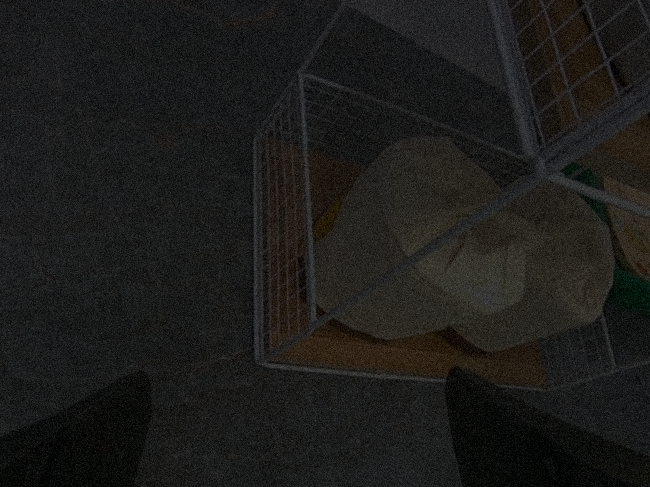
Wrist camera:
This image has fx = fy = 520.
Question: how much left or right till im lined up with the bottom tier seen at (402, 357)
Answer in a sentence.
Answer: My estimate is 82 mm to the right.

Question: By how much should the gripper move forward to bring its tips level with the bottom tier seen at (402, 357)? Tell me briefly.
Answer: Still 160 mm.

